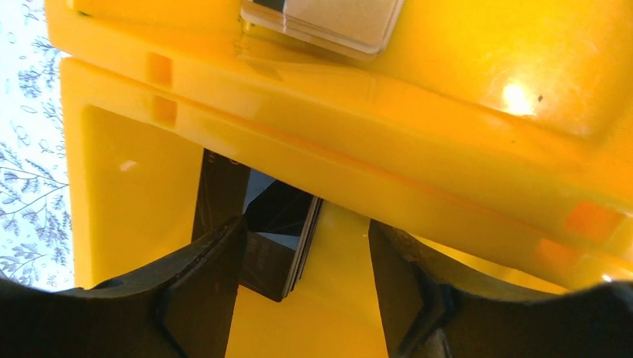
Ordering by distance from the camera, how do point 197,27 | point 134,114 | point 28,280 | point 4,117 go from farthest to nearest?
point 28,280 → point 4,117 → point 197,27 → point 134,114

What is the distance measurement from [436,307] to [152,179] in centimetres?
10.0

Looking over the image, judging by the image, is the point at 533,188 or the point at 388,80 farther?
the point at 388,80

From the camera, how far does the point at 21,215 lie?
9.93 inches

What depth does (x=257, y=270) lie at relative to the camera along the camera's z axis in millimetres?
161

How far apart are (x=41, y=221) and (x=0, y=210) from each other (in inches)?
1.79

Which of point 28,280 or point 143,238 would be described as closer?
point 143,238

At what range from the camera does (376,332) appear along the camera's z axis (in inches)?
6.94

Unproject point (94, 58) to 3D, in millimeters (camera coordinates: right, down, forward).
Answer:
(-52, -28, 76)

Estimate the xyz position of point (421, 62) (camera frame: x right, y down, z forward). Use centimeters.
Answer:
(3.9, -4.4, 12.4)

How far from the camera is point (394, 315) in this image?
104 millimetres

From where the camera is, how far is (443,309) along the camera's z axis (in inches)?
2.58

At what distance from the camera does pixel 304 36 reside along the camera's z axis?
0.388 feet

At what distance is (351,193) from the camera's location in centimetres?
6.9

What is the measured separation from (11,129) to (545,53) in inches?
11.98

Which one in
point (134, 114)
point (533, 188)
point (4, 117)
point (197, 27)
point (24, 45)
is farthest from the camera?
point (4, 117)

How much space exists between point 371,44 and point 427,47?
0.078ft

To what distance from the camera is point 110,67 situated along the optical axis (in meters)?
0.076

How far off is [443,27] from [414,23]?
10 millimetres

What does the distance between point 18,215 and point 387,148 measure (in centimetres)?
31.2

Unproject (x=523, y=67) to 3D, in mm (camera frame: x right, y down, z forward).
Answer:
(72, -39, 114)

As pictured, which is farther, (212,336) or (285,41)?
(285,41)

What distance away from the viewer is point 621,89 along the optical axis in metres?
0.108
